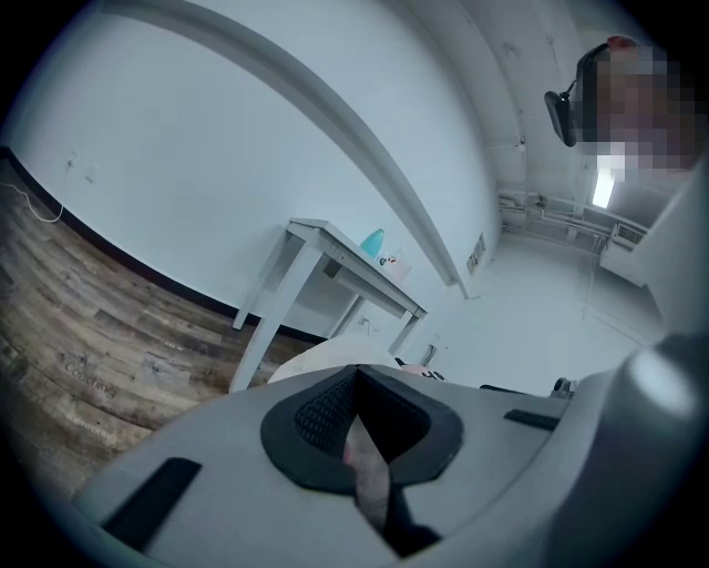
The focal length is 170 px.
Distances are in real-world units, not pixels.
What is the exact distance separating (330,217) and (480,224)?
197.4cm

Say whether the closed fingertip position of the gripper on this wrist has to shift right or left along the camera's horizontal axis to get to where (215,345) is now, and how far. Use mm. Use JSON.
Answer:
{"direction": "left", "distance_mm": 703}

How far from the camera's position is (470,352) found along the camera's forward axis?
6.907ft

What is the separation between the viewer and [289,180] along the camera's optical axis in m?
0.845

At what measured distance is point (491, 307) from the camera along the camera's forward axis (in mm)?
2135

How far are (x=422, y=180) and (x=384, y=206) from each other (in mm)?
370

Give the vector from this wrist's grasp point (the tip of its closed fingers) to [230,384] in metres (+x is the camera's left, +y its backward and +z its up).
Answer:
(0.489, -0.392, -0.336)

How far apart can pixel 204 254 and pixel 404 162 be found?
1.408 m

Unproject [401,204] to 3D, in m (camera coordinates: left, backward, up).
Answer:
(-0.383, -1.290, 0.658)

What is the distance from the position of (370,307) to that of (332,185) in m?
1.049

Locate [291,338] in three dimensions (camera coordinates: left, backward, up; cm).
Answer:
(48.2, -119.4, -41.9)

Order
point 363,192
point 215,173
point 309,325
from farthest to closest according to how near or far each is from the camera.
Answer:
1. point 309,325
2. point 363,192
3. point 215,173

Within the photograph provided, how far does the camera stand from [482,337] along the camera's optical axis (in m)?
2.069

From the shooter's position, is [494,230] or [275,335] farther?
[494,230]

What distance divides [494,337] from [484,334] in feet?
0.507

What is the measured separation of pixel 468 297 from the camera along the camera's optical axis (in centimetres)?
240.1

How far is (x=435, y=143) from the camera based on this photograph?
41.71 inches

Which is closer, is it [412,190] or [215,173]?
[215,173]

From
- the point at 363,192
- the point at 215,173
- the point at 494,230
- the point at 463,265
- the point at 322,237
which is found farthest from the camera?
the point at 494,230

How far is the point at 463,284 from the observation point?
6.853 ft

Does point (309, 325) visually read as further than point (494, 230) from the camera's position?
No

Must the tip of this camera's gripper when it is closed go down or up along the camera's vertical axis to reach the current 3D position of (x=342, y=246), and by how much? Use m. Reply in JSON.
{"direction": "up", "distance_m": 0.167}

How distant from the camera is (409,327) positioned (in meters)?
0.923

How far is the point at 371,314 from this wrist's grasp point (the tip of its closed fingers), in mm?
1481

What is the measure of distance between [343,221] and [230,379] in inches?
43.61

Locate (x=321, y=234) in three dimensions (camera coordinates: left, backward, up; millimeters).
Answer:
(95, -459, 140)

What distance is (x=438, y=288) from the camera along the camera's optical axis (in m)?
2.033
